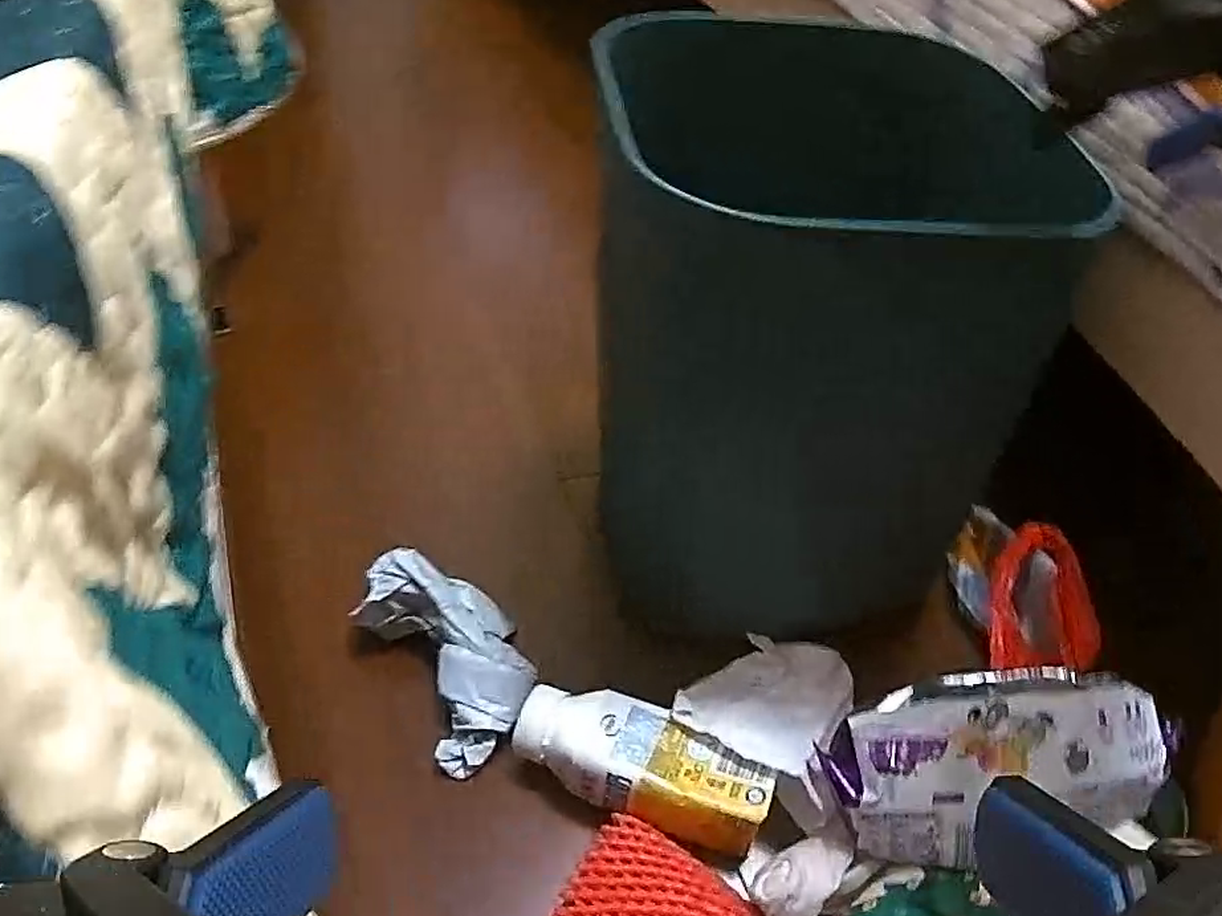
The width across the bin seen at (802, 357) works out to 21 centimeters.
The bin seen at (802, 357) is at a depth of 39 centimeters.
